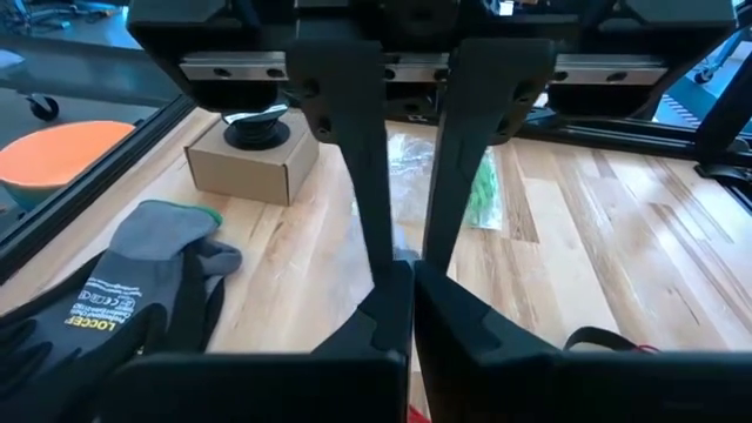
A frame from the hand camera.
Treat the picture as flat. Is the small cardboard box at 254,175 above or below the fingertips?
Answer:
above
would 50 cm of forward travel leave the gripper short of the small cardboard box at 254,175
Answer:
no
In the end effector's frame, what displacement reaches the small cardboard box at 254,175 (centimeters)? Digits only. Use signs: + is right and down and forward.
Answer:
(-13.5, 3.7, 27.1)
